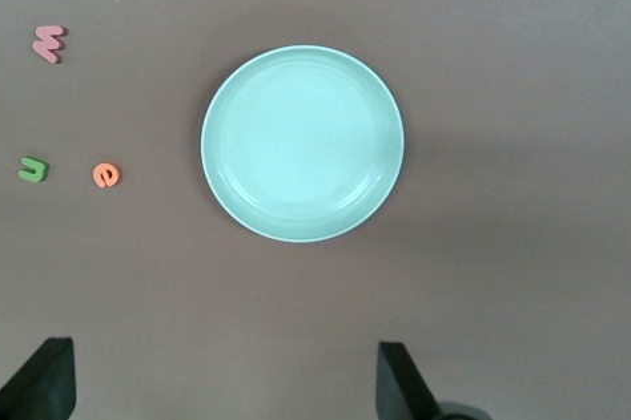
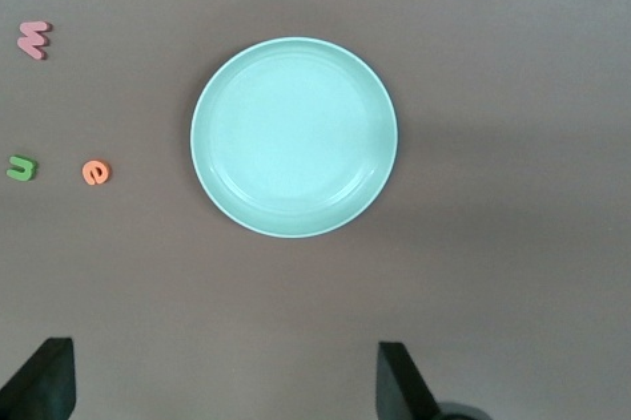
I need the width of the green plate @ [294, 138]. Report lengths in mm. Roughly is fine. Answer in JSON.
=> {"answer_mm": 198}
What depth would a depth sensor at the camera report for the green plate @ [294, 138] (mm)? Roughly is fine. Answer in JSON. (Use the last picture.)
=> {"answer_mm": 516}
